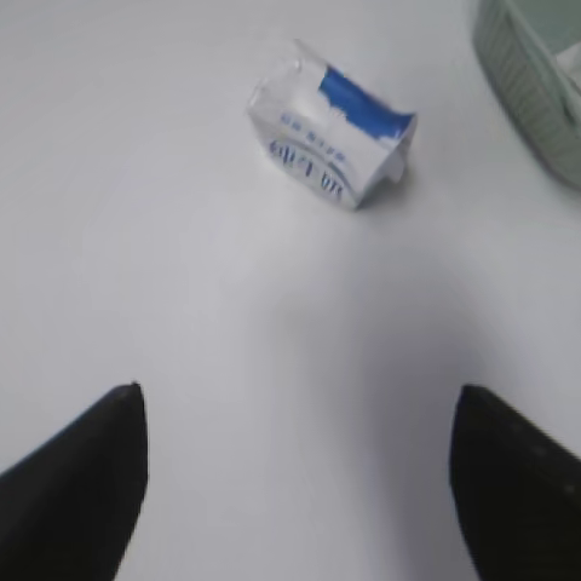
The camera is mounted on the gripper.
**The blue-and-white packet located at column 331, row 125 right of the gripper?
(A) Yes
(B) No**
(A) Yes

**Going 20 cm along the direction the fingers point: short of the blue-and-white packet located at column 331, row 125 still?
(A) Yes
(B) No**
(B) No

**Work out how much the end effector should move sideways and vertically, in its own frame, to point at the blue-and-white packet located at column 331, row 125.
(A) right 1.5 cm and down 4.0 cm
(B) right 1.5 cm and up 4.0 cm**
(B) right 1.5 cm and up 4.0 cm

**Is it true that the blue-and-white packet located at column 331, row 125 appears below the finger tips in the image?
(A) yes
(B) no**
(B) no

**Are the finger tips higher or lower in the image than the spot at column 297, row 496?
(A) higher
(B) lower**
(A) higher

